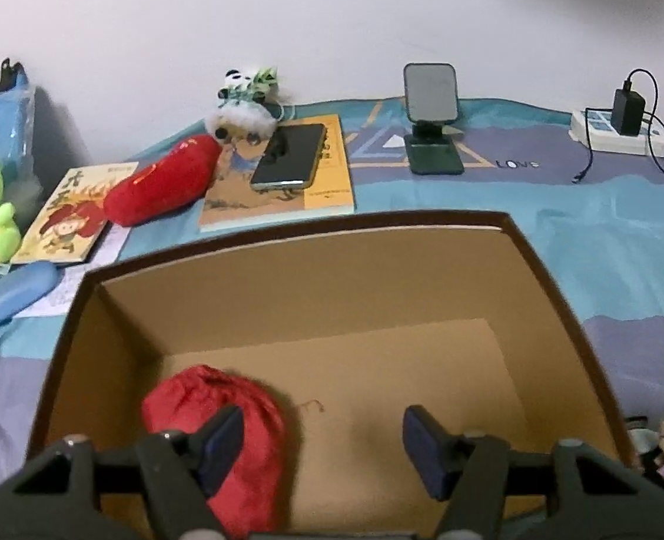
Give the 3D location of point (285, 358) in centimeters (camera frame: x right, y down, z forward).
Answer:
(-3.7, 7.0, 34.5)

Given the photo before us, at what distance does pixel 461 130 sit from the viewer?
0.607 metres

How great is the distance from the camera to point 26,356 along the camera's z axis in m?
0.382

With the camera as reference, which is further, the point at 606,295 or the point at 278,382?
the point at 606,295

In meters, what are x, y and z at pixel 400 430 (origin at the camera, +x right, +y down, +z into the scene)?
(0.048, 0.112, 0.292)

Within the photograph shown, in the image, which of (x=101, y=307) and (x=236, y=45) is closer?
(x=101, y=307)

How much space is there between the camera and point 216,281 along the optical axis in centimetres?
31.2

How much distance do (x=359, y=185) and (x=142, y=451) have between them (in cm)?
46.3

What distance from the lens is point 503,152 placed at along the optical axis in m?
0.558

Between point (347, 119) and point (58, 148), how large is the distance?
0.513 meters

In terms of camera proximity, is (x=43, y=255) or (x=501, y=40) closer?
(x=43, y=255)

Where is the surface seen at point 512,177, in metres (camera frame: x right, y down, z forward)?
(0.226, -0.119, 0.513)

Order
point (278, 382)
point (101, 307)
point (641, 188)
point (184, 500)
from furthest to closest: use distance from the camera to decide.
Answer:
point (641, 188), point (278, 382), point (101, 307), point (184, 500)

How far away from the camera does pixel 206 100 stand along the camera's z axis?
62.7 centimetres

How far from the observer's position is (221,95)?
1.870 feet

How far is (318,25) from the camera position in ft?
1.805

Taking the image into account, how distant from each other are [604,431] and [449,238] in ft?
0.564

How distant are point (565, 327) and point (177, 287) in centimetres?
26.0

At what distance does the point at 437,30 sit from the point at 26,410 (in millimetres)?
685

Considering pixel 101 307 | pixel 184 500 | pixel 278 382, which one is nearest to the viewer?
pixel 184 500

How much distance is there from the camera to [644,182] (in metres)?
0.480

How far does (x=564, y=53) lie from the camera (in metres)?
0.543

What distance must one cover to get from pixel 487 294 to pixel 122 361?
29.3 centimetres
